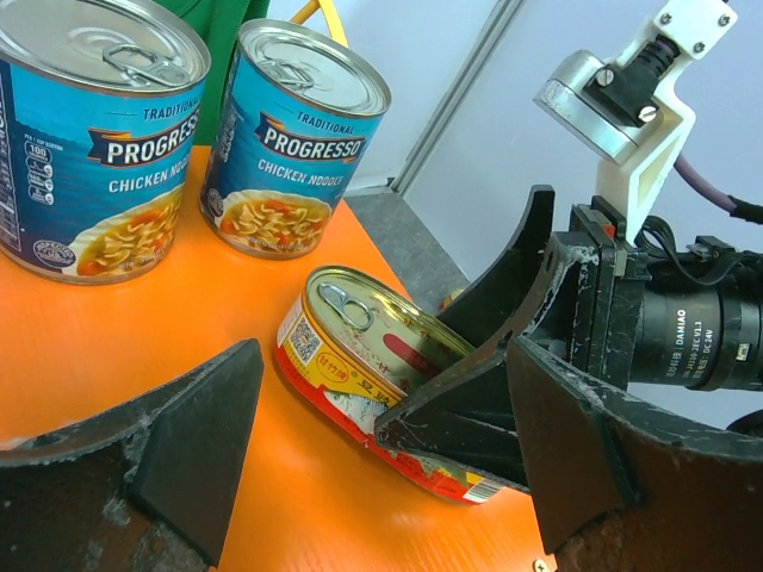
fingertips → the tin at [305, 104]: 130 millimetres
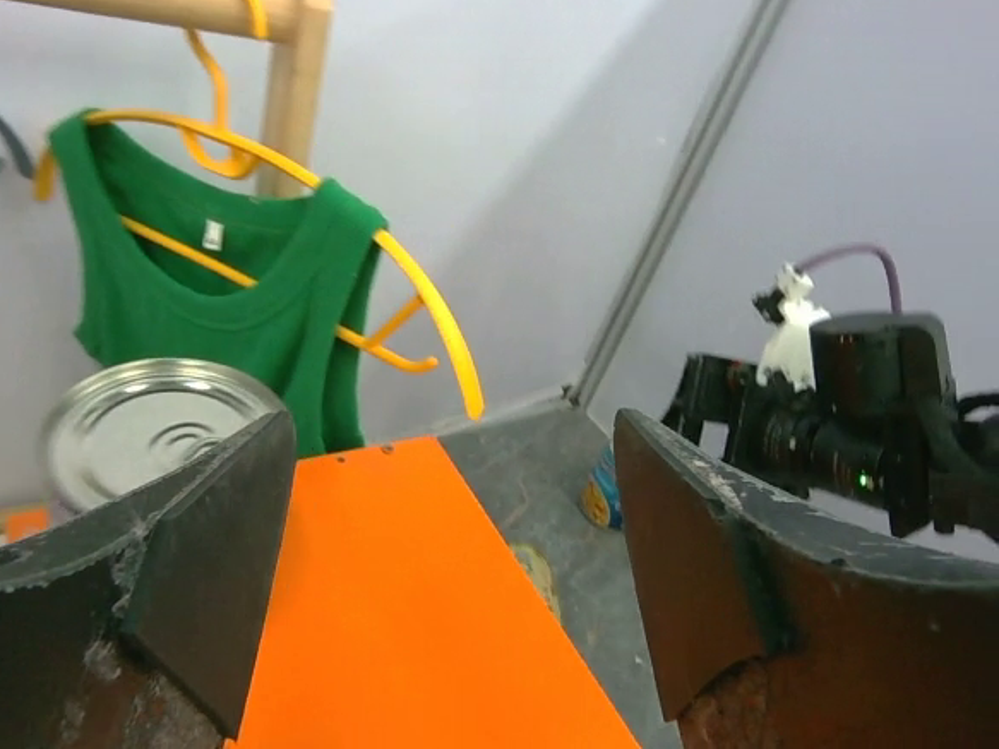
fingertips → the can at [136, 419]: 150 millimetres
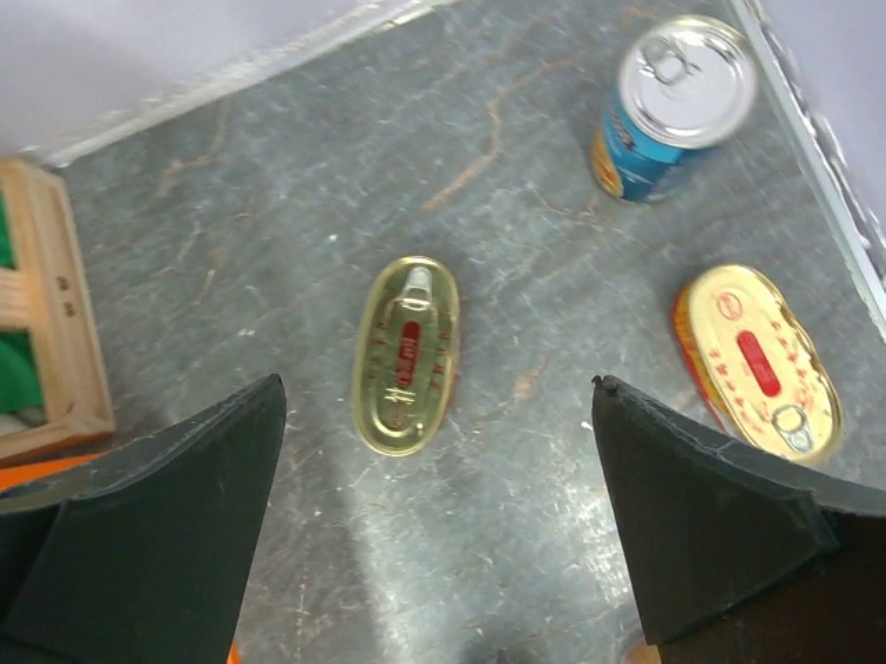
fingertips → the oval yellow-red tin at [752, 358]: 313 millimetres
